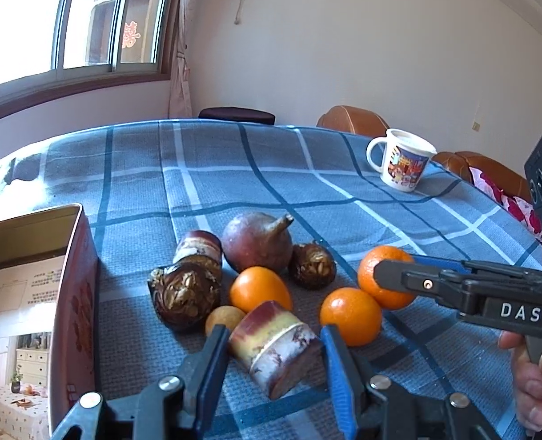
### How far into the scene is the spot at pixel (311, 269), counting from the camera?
approx. 19.1 centimetres

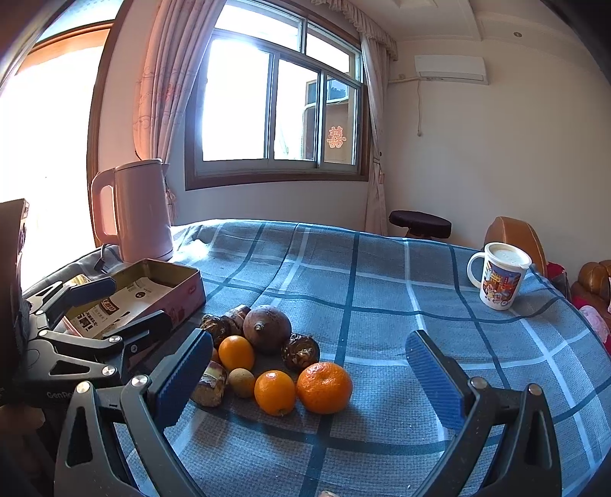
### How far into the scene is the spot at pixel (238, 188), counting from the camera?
approx. 132.1 centimetres

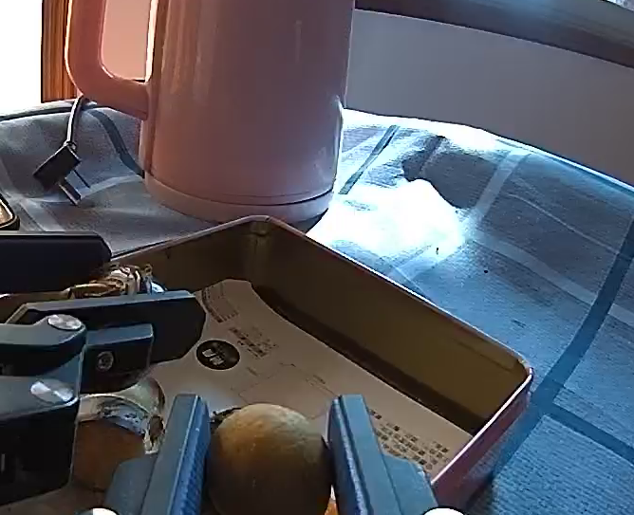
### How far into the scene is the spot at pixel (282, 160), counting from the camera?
approx. 35.9 centimetres

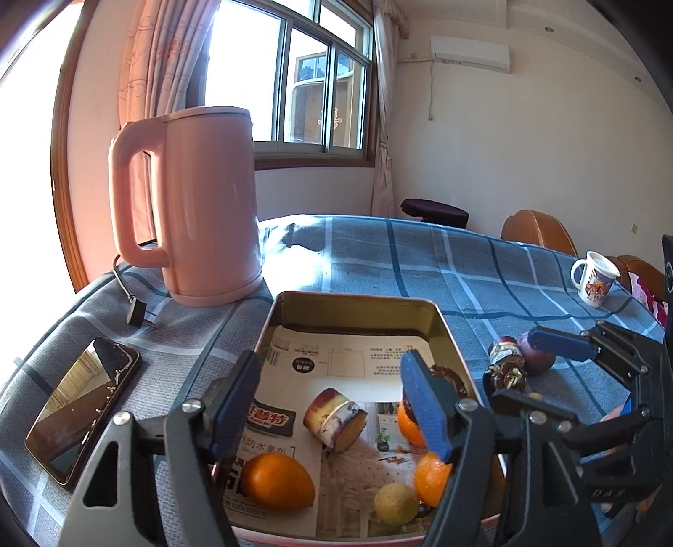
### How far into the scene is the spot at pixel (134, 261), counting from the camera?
approx. 21.6 centimetres

